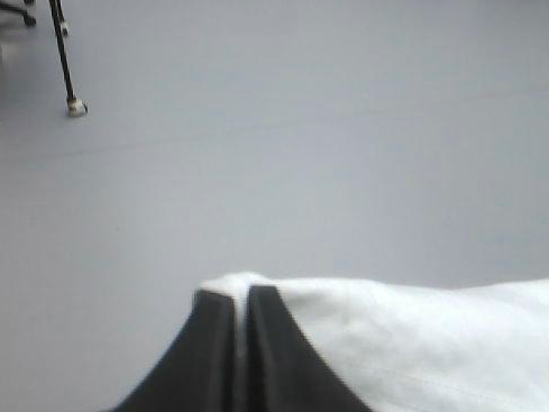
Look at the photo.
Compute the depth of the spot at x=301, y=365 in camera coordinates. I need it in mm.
Around 86 mm.
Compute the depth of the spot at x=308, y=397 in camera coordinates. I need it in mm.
Around 77 mm.
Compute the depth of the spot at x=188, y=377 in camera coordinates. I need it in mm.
Around 81 mm.
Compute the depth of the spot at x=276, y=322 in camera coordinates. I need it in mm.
Around 98 mm.
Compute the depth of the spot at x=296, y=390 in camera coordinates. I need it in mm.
Around 79 mm.
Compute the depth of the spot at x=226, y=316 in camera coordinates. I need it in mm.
Around 101 mm.
